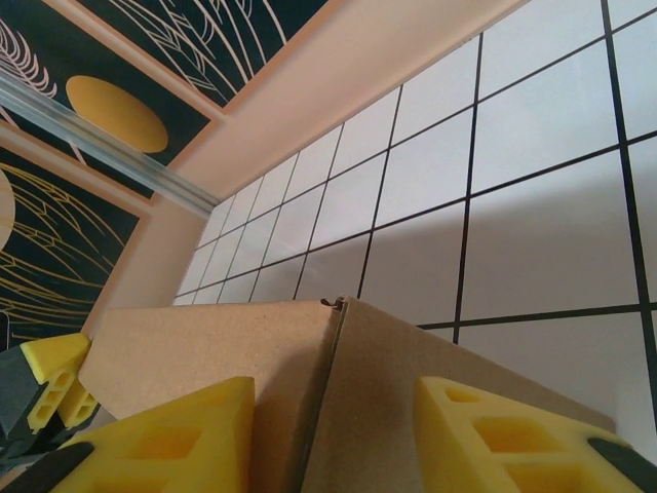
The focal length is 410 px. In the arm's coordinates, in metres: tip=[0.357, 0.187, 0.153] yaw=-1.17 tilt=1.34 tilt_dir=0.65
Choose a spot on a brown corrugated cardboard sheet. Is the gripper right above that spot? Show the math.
Brown corrugated cardboard sheet: pixel (336, 370)
Going straight down, the gripper lands at: (337, 400)
Error right in the picture ≈ 0.006 m
Error up in the picture ≈ 0.003 m
Picture right, in the arm's axes = (cos(yaw), sin(yaw)) = (cos(-1.17), sin(-1.17)) = (0.390, -0.921)
Picture up, in the arm's axes = (-sin(yaw), cos(yaw)) = (0.921, 0.390)
Move = error right · picture right + error up · picture up = 0.006 · (0.390, -0.921) + 0.003 · (0.921, 0.390) = (0.005, -0.004) m
New position = tip + move = (0.357, 0.187) + (0.005, -0.004) = (0.362, 0.183) m
Length of the move = √(0.005² + (-0.004)²) = 0.006 m
Lined up (within 0.02 m)? 0.006 < 0.02, so yes
